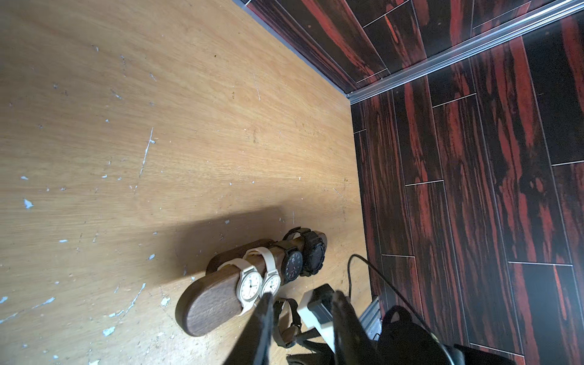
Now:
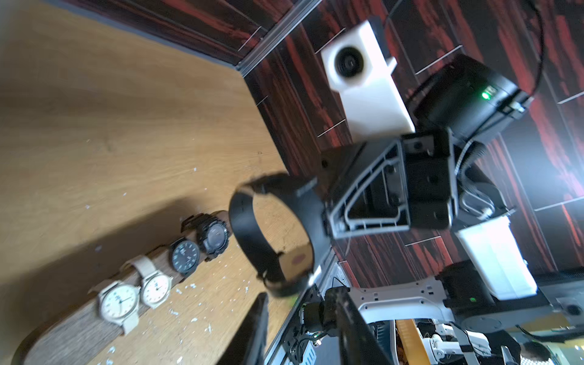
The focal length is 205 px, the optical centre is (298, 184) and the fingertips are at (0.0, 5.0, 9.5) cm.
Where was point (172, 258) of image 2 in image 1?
[285, 263]
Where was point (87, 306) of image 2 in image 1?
[232, 278]
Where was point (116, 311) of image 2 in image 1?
[246, 293]
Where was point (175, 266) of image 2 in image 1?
[285, 271]
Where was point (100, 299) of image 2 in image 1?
[242, 277]
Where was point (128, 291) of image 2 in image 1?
[256, 279]
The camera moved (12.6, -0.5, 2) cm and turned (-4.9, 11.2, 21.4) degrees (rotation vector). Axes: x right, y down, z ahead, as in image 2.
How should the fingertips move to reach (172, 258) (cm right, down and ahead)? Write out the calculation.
Same point in image 1: (285, 263)
Lens distortion: small
Without the rotation = (285, 263) rotated by (4.9, -11.2, -21.4) degrees = (272, 252)
Disparity in x = 272 - 172 = 100 px
Pixels from centre = 272 - 298 = -26 px
Depth = (focal length * move right - pixels from centre * move ahead) / disparity = (205 * 12.6 - (-26) * 2) / 100 = (2583 - (-52)) / 100 = 2635 / 100 = 26.4 cm
Right of the camera: about -16.5 cm
Down from the camera: about 8.9 cm
From the fingertips = (right, down, depth) - fingertips = (-16.5, 8.9, 26.4) - (0.0, 5.0, 9.5) = (-16.5, 3.9, 16.9) cm
Between the fingers? no
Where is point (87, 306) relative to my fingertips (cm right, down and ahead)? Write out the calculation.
Same point in image 1: (232, 278)
Lens distortion: small
Without the rotation = (232, 278) rotated by (4.9, -11.2, -21.4) degrees = (227, 289)
Disparity in x = 227 - 87 = 140 px
Pixels from centre = 227 - 298 = -71 px
Depth = (focal length * move right - pixels from centre * move ahead) / disparity = (205 * 12.6 - (-71) * 2) / 140 = (2583 - (-142)) / 140 = 2725 / 140 = 19.5 cm
Right of the camera: about -20.2 cm
Down from the camera: about 10.9 cm
From the fingertips = (right, down, depth) - fingertips = (-20.2, 10.9, 19.5) - (0.0, 5.0, 9.5) = (-20.2, 5.9, 10.0) cm
Between the fingers? no
